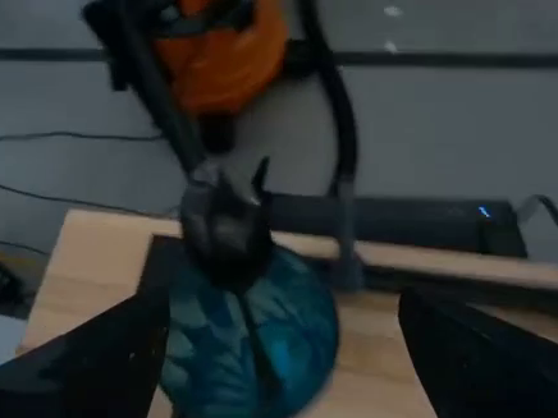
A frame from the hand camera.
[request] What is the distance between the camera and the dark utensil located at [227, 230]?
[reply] 0.185 m
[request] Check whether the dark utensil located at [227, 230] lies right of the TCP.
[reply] No
